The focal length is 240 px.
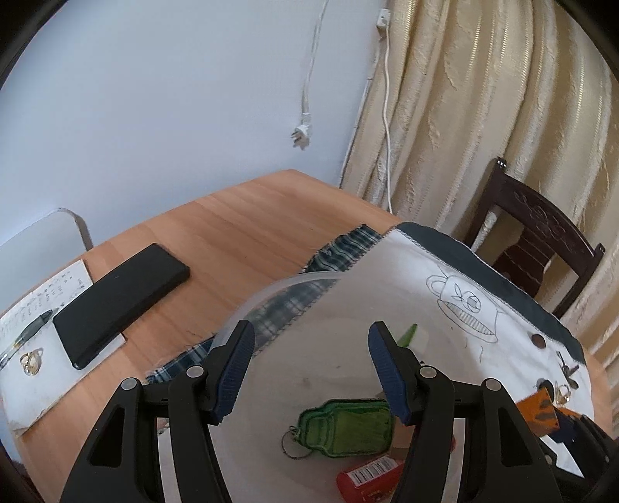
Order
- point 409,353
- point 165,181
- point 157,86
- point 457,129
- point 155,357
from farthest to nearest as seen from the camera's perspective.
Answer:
point 457,129 → point 165,181 → point 157,86 → point 155,357 → point 409,353

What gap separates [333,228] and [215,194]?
0.213 m

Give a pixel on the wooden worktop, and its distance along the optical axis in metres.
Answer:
[232, 228], 0.312 metres

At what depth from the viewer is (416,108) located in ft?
1.671

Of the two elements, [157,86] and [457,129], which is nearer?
[157,86]

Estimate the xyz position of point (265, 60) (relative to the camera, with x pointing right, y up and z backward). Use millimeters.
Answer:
(-79, 370, -312)

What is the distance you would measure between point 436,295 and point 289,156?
44.3 cm

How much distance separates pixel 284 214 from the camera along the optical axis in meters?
0.363

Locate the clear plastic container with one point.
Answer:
[247,305]

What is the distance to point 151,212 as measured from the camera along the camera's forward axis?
32.0 cm

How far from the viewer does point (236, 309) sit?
214mm

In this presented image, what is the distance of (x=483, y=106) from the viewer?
348mm

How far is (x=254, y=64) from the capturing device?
0.302 meters

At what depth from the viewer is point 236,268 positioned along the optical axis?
255 millimetres

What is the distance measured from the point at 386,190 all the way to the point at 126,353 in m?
0.708

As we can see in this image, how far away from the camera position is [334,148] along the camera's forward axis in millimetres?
661

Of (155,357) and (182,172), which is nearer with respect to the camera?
(155,357)

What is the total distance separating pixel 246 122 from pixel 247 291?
32.8 centimetres

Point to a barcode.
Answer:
(367, 477)

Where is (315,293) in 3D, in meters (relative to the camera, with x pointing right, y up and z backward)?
(0.007, -0.030, -0.241)
